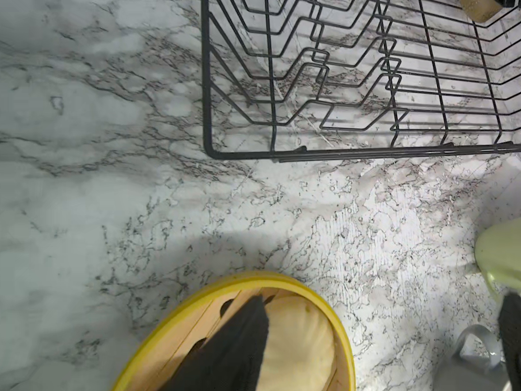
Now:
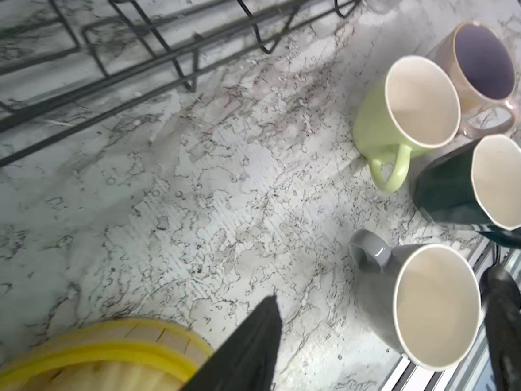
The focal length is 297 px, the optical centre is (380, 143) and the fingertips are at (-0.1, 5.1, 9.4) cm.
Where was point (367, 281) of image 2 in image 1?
[451, 374]
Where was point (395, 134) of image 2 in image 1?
out of view
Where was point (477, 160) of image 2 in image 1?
out of view
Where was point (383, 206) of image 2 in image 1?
[477, 316]
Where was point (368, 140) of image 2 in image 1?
[493, 256]
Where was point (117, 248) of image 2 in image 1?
[317, 233]
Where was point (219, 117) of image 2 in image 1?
[401, 180]
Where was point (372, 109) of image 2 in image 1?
[509, 237]
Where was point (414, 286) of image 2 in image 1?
out of view
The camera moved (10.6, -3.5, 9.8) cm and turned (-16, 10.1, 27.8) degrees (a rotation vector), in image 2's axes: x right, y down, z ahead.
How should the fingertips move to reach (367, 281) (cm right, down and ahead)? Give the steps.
In image 1: (451, 374)
Lens distortion: small
Corrected for the turn = (451, 374) rotated by (16, -10.1, -27.8) degrees = (457, 222)
Shift in x = 457 - 367 = 90 px
Pixels from centre = 457 - 380 = 77 px
Depth = (focal length · move right - pixels from centre · move ahead) / shift = (297 · 10.6 - 77 · 9.8) / 90 = (3148.2 - 754.6) / 90 = 2393.6 / 90 = 26.6 cm
Right of the camera ≈ -1.2 cm
Down from the camera ≈ 11.6 cm
Offset = (right, down, depth) - fingertips = (-1.2, 11.6, 26.6) - (-0.1, 5.1, 9.4) = (-1.1, 6.5, 17.2) cm
Would the fingertips close on that exact spot? no
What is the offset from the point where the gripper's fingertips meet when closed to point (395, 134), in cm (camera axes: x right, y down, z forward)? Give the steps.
In image 1: out of view, so can't triangulate
Depth ≈ 25.4 cm
Right of the camera = (x - centre x) · depth / focal length = (395 - 380) · 25.4 / 297 = 1.3 cm
Down from the camera = (y - centre y) · depth / focal length = (134 - 143) · 25.4 / 297 = -0.8 cm
Offset = (right, down, depth) - fingertips = (1.3, -0.8, 25.4) - (-0.1, 5.1, 9.4) = (1.4, -5.9, 16.0) cm
Would the fingertips close on that exact spot? no
